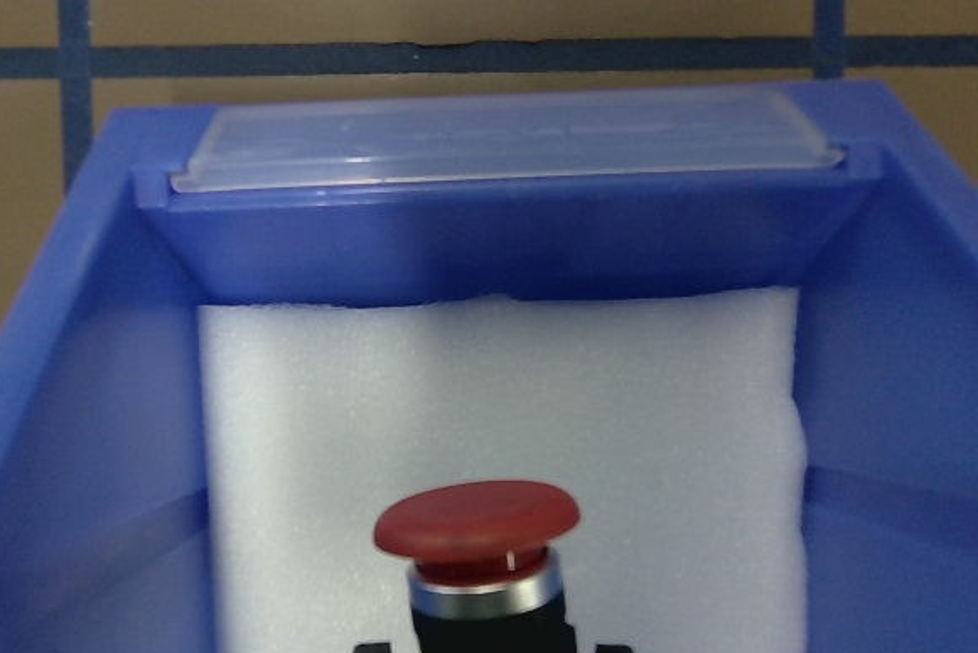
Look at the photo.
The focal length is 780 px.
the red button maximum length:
3.6 centimetres
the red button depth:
14.3 centimetres
